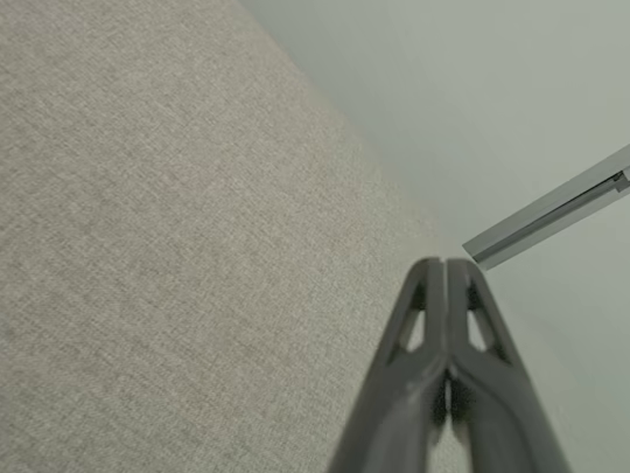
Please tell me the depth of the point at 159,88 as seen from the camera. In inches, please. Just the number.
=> 11.9
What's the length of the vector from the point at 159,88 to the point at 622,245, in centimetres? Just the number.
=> 68.7
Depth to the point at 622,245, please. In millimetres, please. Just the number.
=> 753
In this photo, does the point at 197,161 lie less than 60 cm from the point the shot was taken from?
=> yes
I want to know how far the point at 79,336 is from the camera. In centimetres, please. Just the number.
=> 20.8
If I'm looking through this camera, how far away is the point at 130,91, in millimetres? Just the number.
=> 287
